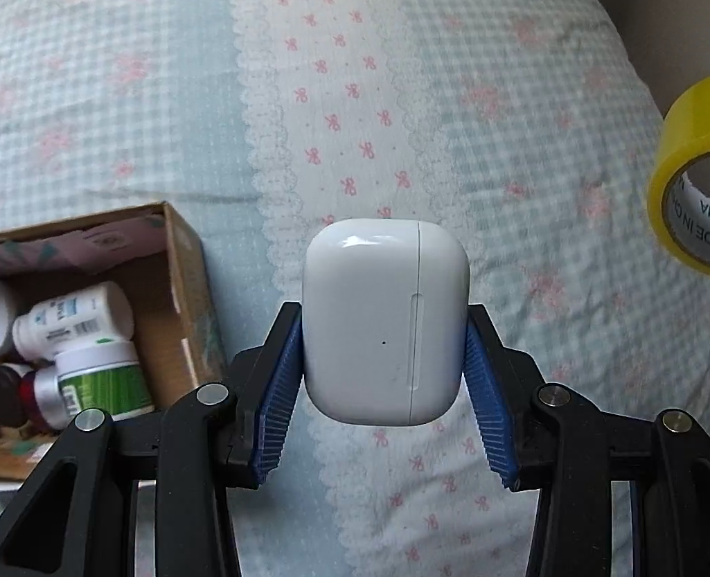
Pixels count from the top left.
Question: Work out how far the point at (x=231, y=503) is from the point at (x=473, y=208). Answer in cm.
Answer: 33.0cm.

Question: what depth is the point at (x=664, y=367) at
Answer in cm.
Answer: 36.6cm.

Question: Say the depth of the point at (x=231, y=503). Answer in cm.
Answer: 31.2cm.

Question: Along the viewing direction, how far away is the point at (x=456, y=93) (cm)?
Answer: 37.1cm.

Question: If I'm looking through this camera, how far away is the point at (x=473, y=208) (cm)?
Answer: 36.3cm.

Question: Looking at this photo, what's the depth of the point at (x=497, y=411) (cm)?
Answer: 7.9cm.

